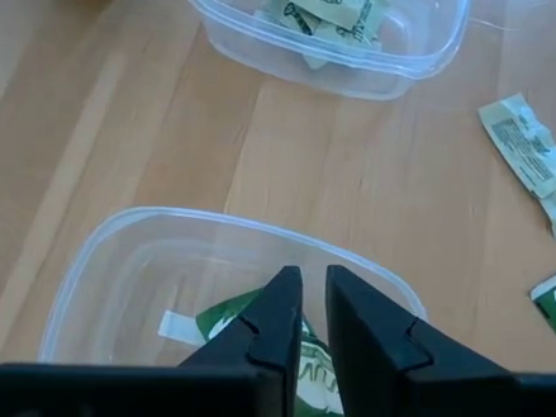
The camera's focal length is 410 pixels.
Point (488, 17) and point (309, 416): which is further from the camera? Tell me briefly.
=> Point (488, 17), I'd say.
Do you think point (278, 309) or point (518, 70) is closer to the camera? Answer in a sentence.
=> Pretty sure it's point (278, 309).
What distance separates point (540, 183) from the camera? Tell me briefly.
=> 236 mm from the camera.
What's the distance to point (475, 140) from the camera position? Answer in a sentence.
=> It's roughly 243 mm from the lens.
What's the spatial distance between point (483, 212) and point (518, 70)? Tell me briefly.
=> 101 mm or so.
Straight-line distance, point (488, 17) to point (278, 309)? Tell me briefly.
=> Around 278 mm, point to point.
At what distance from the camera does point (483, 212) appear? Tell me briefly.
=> Close to 229 mm.
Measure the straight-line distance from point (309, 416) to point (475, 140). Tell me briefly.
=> About 178 mm.
